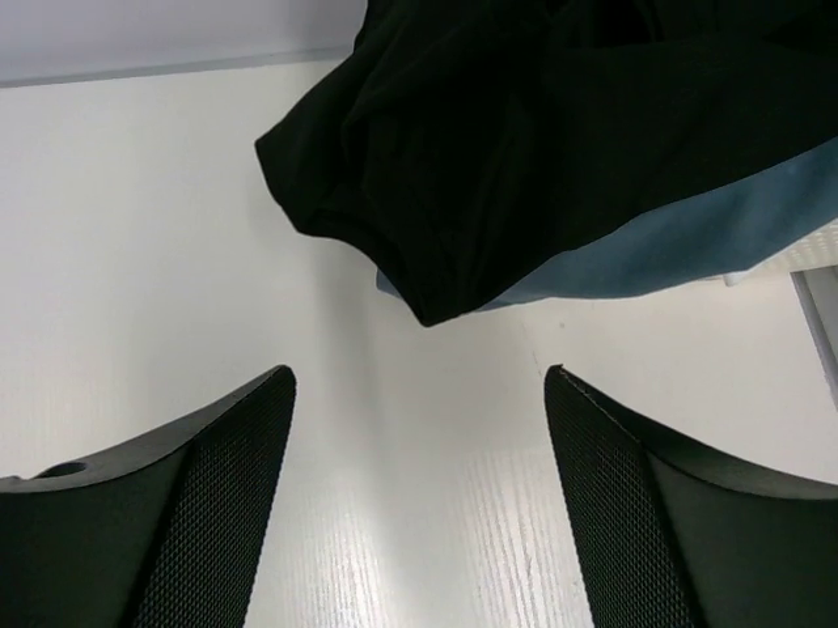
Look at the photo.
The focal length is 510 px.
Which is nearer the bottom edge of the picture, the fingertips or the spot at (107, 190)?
The fingertips are closer to the bottom edge than the spot at (107, 190).
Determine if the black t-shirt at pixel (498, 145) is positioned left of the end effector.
no
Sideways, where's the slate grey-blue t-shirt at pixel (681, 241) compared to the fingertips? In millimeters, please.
Roughly 96 millimeters right for the slate grey-blue t-shirt at pixel (681, 241).
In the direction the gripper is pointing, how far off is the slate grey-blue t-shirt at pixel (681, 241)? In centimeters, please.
6.0 centimeters along the approach axis.
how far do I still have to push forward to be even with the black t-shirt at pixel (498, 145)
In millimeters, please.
Around 93 millimeters to go.
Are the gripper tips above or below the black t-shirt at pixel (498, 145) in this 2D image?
The gripper tips appear below the black t-shirt at pixel (498, 145) in the 2D image.
